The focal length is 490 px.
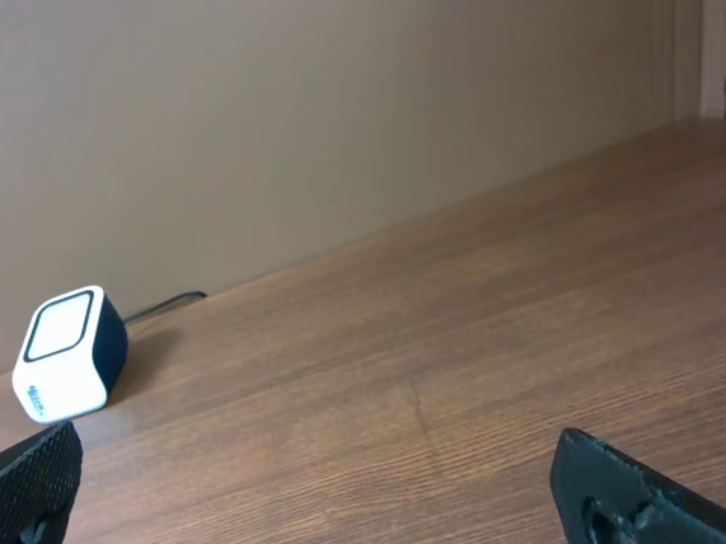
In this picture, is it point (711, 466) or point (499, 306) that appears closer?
point (711, 466)

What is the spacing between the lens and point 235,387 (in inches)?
17.02

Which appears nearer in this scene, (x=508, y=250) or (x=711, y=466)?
(x=711, y=466)

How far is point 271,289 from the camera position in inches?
22.99

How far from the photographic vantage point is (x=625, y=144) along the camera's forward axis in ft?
2.120

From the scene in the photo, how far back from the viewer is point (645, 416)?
0.295 meters

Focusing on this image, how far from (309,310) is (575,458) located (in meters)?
0.433

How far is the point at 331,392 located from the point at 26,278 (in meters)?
0.435

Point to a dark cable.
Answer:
(164, 306)

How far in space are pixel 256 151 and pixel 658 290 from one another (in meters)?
0.414

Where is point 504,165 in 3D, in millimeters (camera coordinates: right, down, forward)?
(175, -133, 631)

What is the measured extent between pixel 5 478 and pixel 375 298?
1.414 ft

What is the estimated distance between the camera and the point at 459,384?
1.175ft

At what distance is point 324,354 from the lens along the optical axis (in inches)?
17.24

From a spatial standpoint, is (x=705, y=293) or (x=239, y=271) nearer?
(x=705, y=293)

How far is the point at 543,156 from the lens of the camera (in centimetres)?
63.6

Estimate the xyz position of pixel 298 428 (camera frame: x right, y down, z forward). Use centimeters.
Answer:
(-4.8, 11.7, 36.3)

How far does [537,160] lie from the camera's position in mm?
637
